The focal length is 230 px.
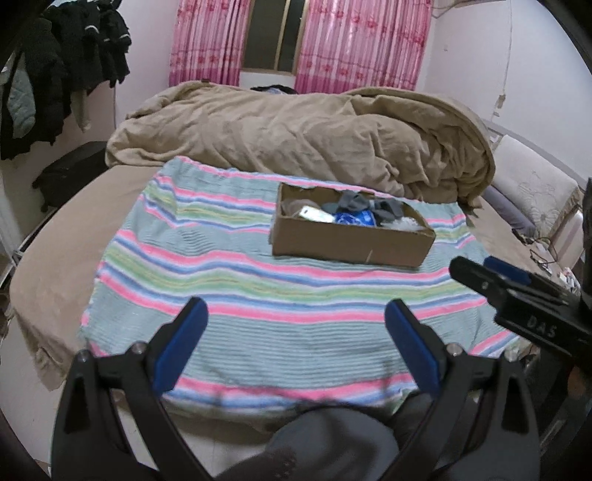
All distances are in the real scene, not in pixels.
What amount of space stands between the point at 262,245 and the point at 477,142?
643 millimetres

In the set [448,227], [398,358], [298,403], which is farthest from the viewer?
[448,227]

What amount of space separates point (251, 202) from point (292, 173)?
15.7 centimetres

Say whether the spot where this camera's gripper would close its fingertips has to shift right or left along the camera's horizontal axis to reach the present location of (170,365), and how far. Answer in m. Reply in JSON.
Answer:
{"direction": "left", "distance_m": 0.047}

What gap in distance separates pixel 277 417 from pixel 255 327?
0.348 ft

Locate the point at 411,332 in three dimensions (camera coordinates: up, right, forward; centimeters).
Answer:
(-4.0, 5.0, 8.1)

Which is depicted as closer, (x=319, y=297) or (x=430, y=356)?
(x=430, y=356)

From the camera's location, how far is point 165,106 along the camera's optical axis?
549 mm

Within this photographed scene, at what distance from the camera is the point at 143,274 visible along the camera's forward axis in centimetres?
25.8

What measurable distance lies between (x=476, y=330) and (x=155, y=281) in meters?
0.503

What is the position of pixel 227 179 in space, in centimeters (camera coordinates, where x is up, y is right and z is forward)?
(13.1, -14.5, 46.6)

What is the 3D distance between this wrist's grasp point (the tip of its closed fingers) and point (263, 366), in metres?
0.113

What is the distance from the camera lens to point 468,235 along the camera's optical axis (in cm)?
48.5

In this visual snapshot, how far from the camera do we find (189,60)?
1886 millimetres

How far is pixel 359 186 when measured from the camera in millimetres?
533

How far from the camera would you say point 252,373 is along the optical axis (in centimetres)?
18.8

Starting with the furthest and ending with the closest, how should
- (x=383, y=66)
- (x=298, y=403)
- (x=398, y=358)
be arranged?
(x=383, y=66)
(x=398, y=358)
(x=298, y=403)

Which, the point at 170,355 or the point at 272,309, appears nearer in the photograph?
the point at 170,355

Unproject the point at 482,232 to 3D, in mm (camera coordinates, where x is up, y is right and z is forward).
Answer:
(28, 708, 636)

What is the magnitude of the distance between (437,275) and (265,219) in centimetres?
33.4

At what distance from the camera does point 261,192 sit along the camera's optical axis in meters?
0.460

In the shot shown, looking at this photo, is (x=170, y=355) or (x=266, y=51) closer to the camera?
(x=170, y=355)

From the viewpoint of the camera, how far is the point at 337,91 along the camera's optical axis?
91.14 inches

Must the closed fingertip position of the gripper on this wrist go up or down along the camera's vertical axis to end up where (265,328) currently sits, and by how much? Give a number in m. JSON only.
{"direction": "down", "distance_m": 0.060}

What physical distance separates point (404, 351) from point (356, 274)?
241mm

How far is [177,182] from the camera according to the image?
1.351 ft

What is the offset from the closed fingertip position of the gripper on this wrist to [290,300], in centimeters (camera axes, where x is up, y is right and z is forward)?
(-3.9, -0.4, 13.7)
